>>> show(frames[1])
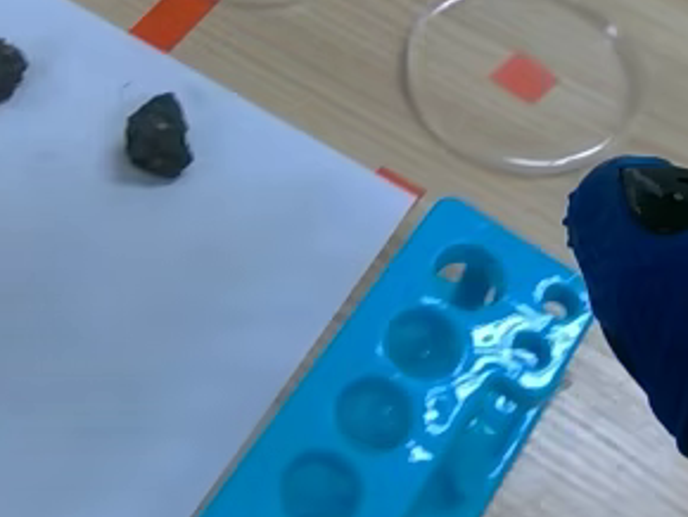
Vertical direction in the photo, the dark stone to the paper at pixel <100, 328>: down.
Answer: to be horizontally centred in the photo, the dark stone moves right.
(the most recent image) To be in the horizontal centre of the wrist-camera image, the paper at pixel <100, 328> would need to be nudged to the right.
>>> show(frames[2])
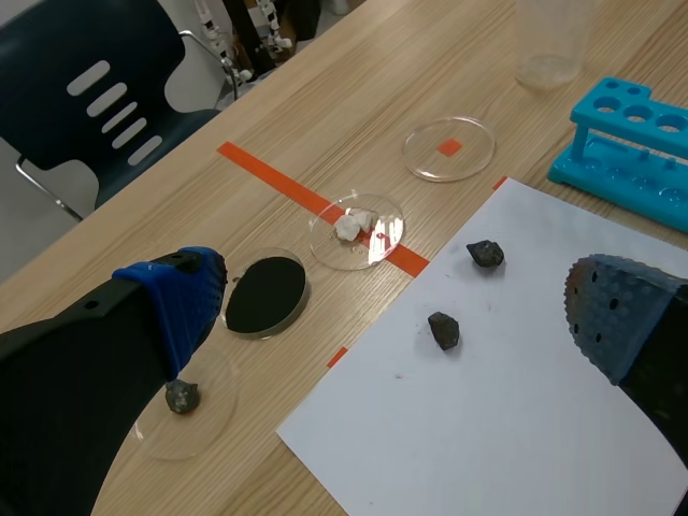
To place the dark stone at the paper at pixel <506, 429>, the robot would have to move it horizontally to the right in the image.
